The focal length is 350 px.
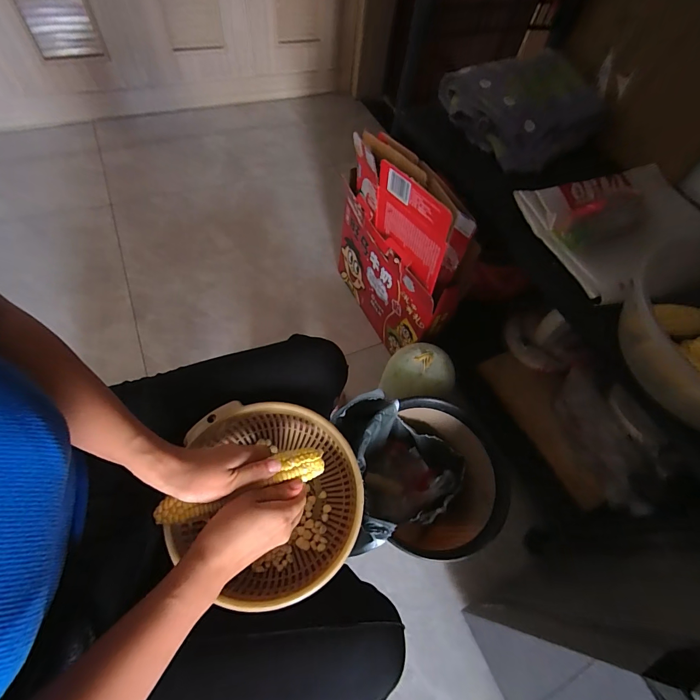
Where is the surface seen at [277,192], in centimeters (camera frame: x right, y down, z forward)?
(-27.5, -60.2, 135.4)

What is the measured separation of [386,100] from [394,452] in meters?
1.73

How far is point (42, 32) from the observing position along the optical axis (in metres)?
1.13

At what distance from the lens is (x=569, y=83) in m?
0.88

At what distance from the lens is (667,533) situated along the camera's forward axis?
21.14 inches

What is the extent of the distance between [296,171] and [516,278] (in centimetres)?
95.1

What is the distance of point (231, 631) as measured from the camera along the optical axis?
33.4cm

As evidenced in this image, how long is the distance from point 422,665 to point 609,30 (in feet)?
4.65

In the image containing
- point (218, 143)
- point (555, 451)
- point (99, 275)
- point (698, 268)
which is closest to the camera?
point (698, 268)

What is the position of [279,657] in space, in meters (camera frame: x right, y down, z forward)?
(-0.065, 0.283, 0.325)

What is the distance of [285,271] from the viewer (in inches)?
44.78

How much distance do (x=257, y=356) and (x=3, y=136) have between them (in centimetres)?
155.8

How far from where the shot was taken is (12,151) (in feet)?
4.18

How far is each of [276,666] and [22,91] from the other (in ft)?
5.96

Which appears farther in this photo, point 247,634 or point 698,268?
point 698,268

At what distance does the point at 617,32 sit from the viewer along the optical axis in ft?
2.69

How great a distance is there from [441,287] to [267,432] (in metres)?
0.46

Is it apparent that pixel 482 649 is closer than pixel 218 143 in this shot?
Yes

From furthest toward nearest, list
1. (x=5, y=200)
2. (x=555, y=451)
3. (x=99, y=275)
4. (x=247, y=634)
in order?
(x=5, y=200) → (x=99, y=275) → (x=555, y=451) → (x=247, y=634)

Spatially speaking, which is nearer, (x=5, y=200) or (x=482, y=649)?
(x=482, y=649)

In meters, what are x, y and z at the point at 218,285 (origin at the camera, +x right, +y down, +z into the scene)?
(-0.382, -0.188, 1.026)

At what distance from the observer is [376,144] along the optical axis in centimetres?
70.0

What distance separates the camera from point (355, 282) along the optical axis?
3.352ft
